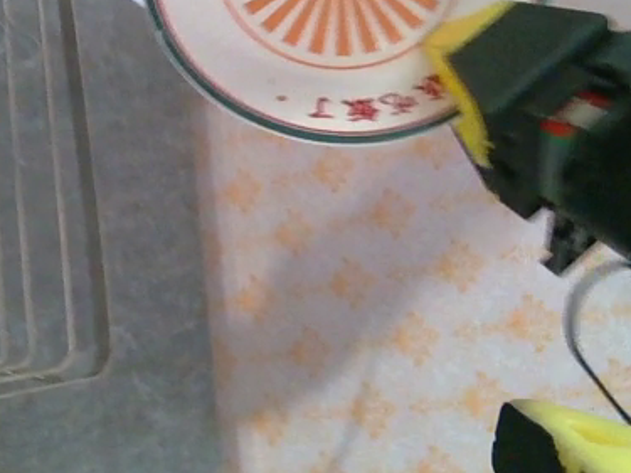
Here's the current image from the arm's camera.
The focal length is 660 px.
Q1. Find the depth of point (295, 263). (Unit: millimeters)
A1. 820

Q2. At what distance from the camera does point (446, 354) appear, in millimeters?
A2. 743

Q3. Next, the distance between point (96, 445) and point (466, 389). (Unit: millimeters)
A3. 384

